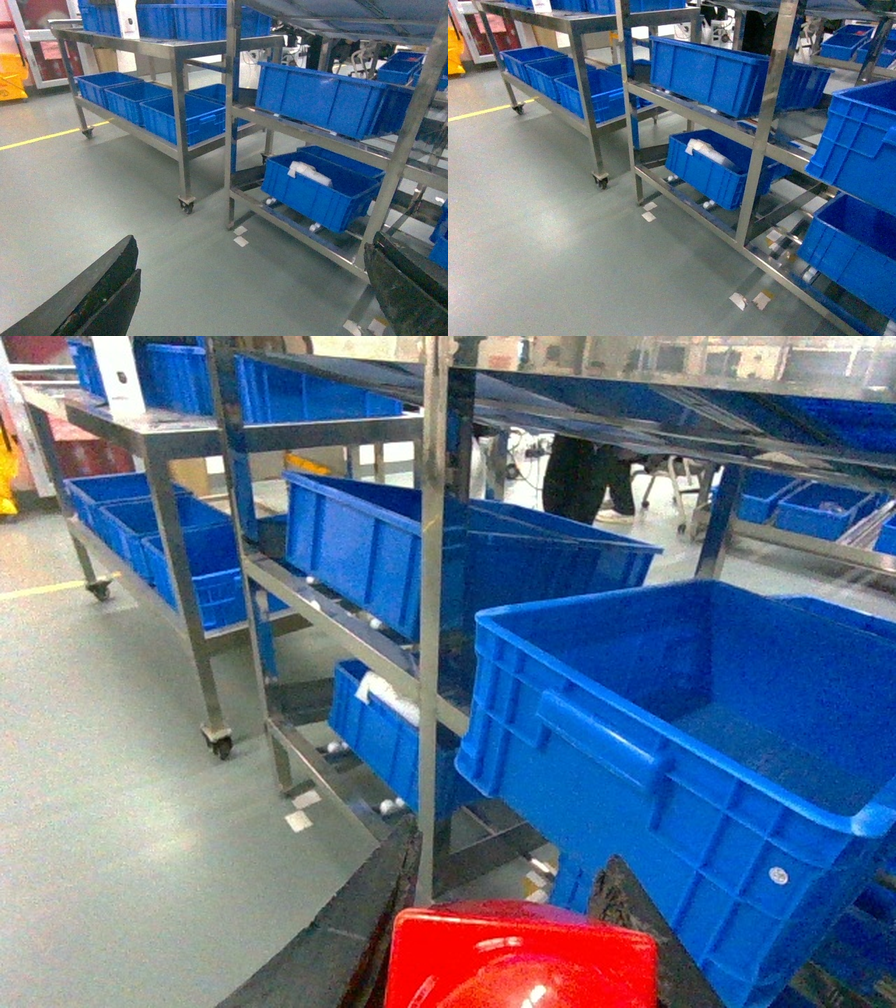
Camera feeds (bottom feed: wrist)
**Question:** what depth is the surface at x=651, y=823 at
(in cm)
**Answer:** 38.5 cm

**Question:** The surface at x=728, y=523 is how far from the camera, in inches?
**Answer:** 42.1 in

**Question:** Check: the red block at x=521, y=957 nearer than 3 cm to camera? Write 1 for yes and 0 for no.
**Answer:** 0

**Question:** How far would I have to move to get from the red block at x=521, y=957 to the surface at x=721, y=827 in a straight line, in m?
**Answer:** 0.332 m

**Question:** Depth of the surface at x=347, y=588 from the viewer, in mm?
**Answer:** 959 mm

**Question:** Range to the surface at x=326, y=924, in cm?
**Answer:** 6.9 cm

